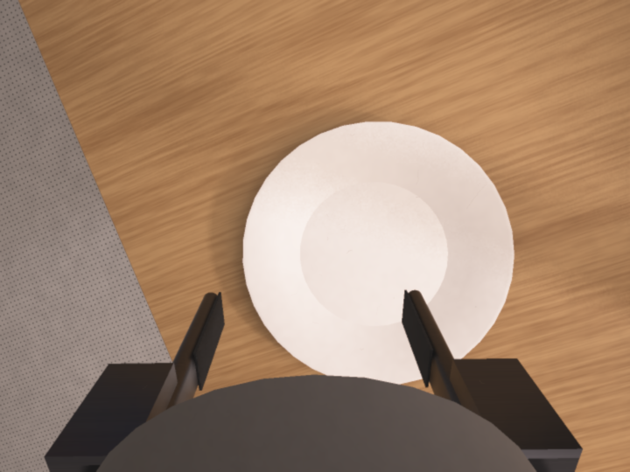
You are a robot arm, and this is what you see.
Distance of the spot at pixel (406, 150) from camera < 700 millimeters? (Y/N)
Y
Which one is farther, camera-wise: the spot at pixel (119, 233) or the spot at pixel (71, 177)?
spot at pixel (71, 177)
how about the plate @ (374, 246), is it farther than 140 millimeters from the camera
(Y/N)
Y
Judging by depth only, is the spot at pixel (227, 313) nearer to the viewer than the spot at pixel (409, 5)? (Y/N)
N
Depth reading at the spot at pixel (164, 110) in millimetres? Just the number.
359
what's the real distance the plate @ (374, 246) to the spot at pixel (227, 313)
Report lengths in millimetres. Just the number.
154
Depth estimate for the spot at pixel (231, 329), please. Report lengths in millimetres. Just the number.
378
